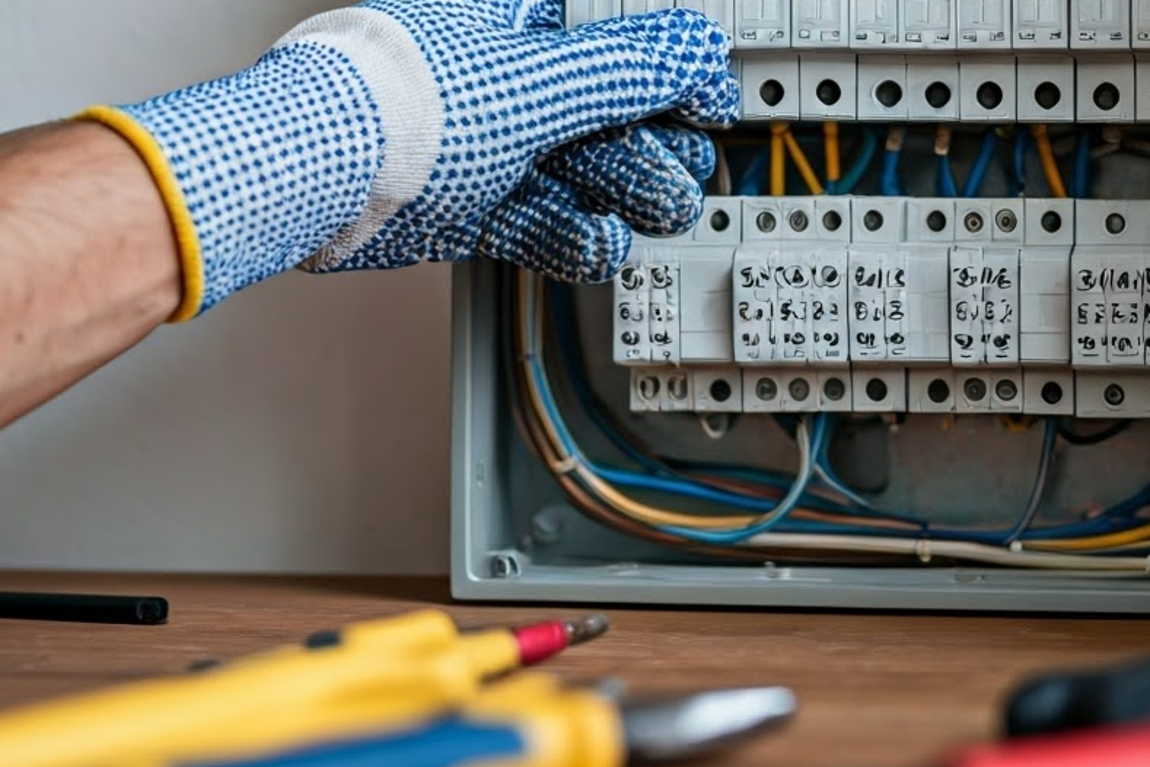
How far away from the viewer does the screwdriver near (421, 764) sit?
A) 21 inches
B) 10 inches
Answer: A)
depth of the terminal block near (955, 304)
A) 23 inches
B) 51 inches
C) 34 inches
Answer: C)
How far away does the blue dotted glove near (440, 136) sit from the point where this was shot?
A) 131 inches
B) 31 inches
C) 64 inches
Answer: B)
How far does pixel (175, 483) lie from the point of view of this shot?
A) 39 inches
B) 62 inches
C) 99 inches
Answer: A)
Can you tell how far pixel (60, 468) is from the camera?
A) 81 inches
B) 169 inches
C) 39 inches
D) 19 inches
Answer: C)
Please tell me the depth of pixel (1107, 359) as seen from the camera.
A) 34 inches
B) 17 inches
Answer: A)
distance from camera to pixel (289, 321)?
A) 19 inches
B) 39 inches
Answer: B)
